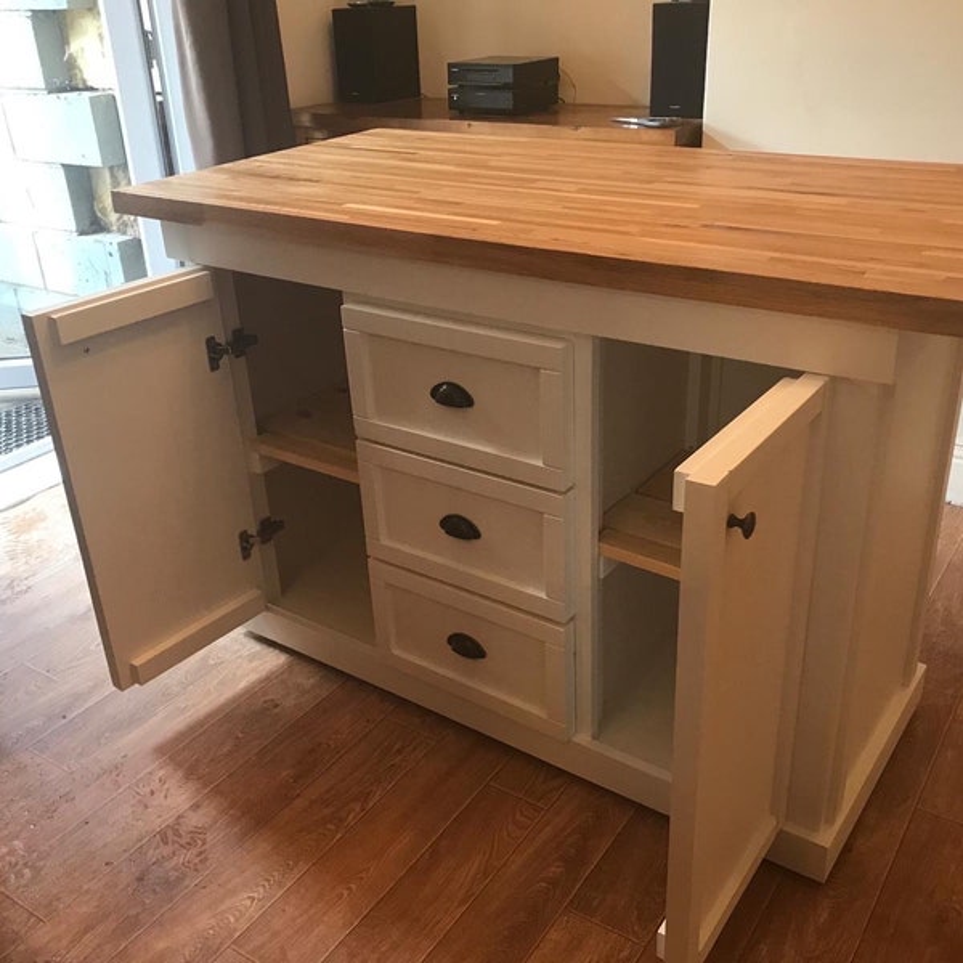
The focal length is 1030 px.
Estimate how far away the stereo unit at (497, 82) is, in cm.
265.6
